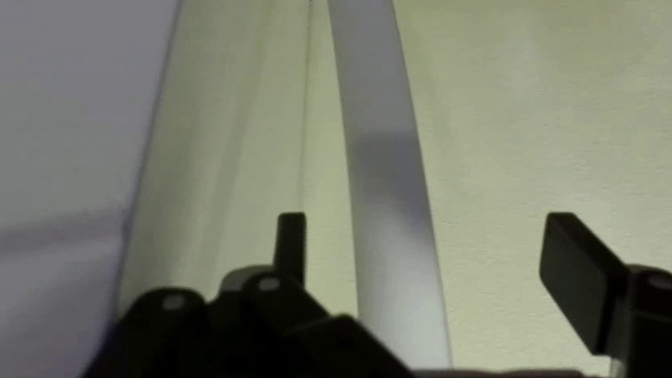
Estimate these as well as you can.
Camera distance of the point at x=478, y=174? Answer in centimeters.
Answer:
approx. 90.8 centimeters
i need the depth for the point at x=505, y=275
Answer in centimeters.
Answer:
approx. 82.0 centimeters
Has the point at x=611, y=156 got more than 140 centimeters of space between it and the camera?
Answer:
no
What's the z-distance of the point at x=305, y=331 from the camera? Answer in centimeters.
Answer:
approx. 9.7 centimeters
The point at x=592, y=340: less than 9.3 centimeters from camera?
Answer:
no
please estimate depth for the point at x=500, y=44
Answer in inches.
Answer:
approx. 40.1 inches
